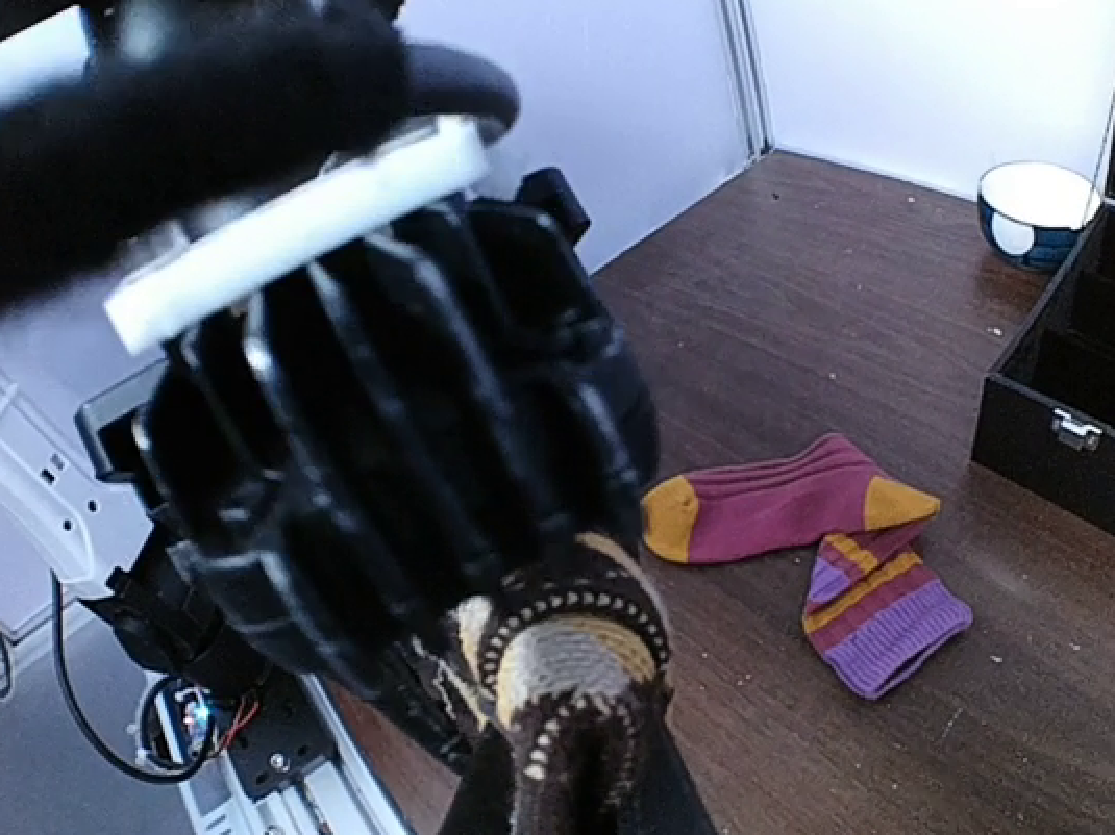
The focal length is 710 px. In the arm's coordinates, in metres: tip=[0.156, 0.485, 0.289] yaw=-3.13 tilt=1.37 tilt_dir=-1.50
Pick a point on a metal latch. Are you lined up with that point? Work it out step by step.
Metal latch: pixel (1078, 434)
Going straight down, the gripper lands at: (578, 715)
Error right in the picture ≈ 0.227 m
Error up in the picture ≈ 0.180 m
Picture right, in the arm's axes = (cos(yaw), sin(yaw)) = (cos(-3.13), sin(-3.13)) = (-1.000, -0.012)
Picture up, in the arm's axes = (-sin(yaw), cos(yaw)) = (0.012, -1.000)
Move = error right × picture right + error up × picture up = 0.227 × (-1.000, -0.012) + 0.180 × (0.012, -1.000) = (-0.225, -0.183) m
New position = tip + move = (0.156, 0.485) + (-0.225, -0.183) = (-0.069, 0.302) m
Length of the move = √((-0.225)² + (-0.183)²) = 0.290 m
Lined up (within 0.02 m)? 0.290 ≥ 0.02, so no
